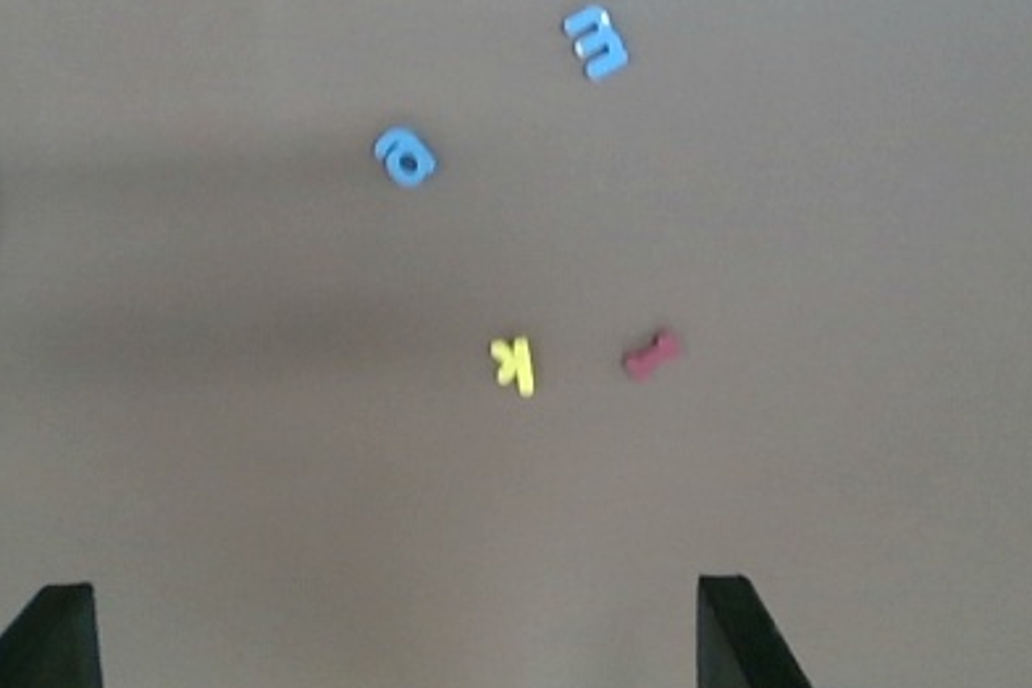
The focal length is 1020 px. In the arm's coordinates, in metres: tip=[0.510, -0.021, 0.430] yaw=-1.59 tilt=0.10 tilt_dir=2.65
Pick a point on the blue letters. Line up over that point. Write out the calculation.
Blue letters: at (405, 153)
Where the gripper would land: (474, 174)
Gap right in the picture ≈ -0.039 m
Gap up in the picture ≈ 0.013 m
Picture right, in the arm's axes = (cos(yaw), sin(yaw)) = (cos(-1.59), sin(-1.59)) = (-0.019, -1.000)
Picture up, in the arm's axes = (-sin(yaw), cos(yaw)) = (1.000, -0.019)
Move = gap right * picture right + gap up * picture up = -0.039 * (-0.019, -1.000) + 0.013 * (1.000, -0.019) = (0.014, 0.039) m
New position = tip + move = (0.510, -0.021) + (0.014, 0.039) = (0.524, 0.018) m
Distance to move = sqrt(0.014^2 + 0.039^2) = 0.041 m
Lined up to begin with (within 0.02 m)? 0.041 >= 0.02, so no
